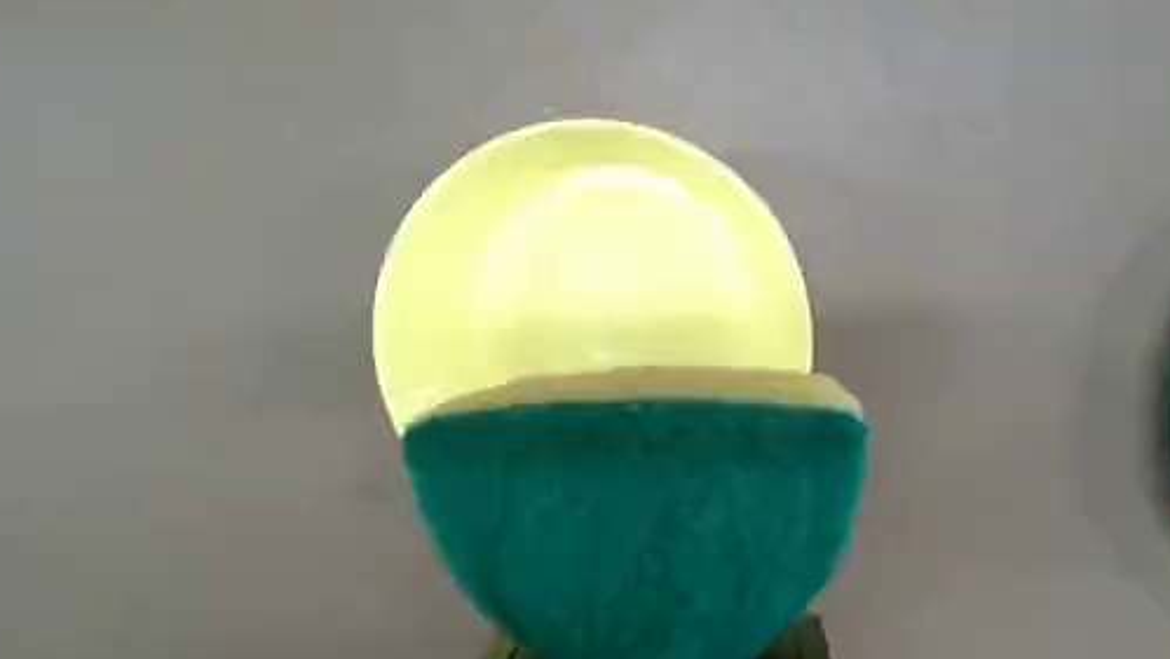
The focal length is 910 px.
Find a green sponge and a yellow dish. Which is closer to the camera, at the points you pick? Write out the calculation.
Green sponge: at (643, 535), depth ≈ 11.6 cm
Yellow dish: at (580, 247), depth ≈ 28.0 cm
Compare the depths: 11.6 < 28.0
Closer to the camera: green sponge
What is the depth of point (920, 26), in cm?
27.3
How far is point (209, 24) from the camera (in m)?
0.27
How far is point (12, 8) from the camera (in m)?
0.27
